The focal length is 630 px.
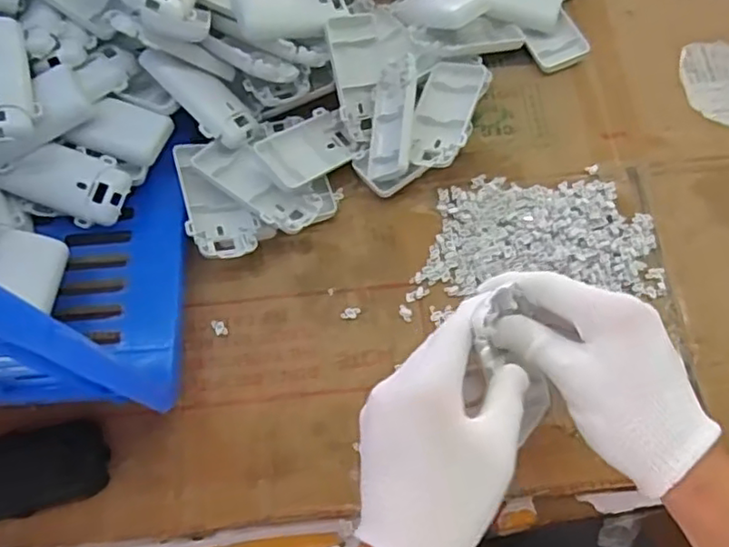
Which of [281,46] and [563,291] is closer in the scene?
[563,291]

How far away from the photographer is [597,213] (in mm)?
470

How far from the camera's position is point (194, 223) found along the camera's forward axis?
1.511 ft

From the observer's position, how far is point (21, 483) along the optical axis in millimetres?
426

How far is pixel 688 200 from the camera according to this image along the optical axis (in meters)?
0.475

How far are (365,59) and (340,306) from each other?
198 mm

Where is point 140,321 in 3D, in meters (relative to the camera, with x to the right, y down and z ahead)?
(-0.156, 0.033, 0.445)

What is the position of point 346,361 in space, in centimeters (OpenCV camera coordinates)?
(-1.3, 6.3, 45.3)

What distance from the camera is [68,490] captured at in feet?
1.391

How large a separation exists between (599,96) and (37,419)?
492 millimetres

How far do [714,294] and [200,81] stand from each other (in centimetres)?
40.8

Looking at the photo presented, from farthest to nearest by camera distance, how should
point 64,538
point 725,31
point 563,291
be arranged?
1. point 725,31
2. point 64,538
3. point 563,291

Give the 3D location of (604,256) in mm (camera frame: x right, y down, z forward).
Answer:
(178, -12, 459)

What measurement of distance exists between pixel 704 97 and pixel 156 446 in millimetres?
507

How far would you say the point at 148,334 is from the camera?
44.3 centimetres

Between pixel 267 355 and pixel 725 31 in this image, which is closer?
pixel 267 355

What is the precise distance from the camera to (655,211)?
476 millimetres

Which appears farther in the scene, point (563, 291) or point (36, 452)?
point (36, 452)

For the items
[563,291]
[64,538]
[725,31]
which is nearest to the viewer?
[563,291]

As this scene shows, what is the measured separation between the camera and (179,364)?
1.492 feet

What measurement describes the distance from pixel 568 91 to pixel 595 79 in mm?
26

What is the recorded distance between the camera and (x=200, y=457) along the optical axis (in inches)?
17.18

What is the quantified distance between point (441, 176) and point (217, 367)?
0.741ft
